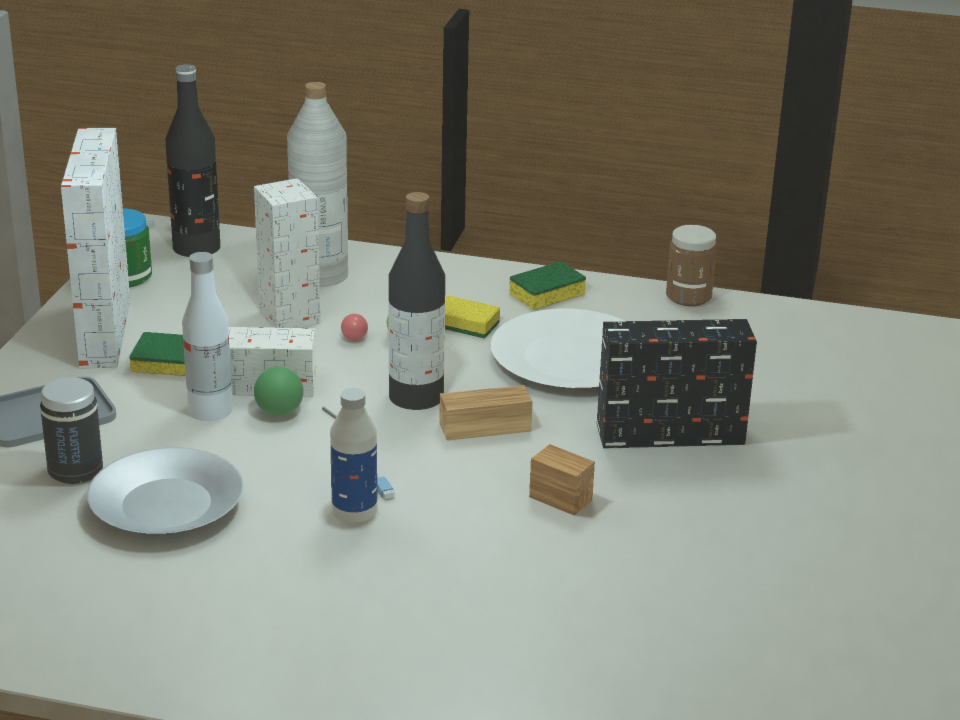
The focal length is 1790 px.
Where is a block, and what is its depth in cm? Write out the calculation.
Pixel: (485, 412)
Endpoints: (440, 417), (531, 407)
Apparent span = sqrt((531 - 440)^2 + (417 - 407)^2) = 92 px
True span ≈ 12.2 cm
Depth = focal length * true span / apparent span = 1790 * 12.2 / 92 = 237.4 cm
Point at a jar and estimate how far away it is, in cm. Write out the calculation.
Pixel: (691, 265)
Endpoints: (688, 305), (695, 225)
Apparent span = sqrt((695 - 688)^2 + (305 - 225)^2) = 80 px
True span ≈ 12.2 cm
Depth = focal length * true span / apparent span = 1790 * 12.2 / 80 = 273.0 cm
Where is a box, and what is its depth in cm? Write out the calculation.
Pixel: (96, 246)
Endpoints: (86, 128), (105, 367)
Apparent span = sqrt((105 - 86)^2 + (367 - 128)^2) = 240 px
True span ≈ 33.8 cm
Depth = focal length * true span / apparent span = 1790 * 33.8 / 240 = 252.1 cm
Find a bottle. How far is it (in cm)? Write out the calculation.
Pixel: (353, 460)
Endpoints: (331, 455), (376, 455)
Apparent span = 376 - 331 = 45 px
True span ≈ 5.4 cm
Depth = focal length * true span / apparent span = 1790 * 5.4 / 45 = 214.8 cm
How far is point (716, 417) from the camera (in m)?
2.363
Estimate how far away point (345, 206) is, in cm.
272.3
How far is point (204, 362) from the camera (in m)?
2.365
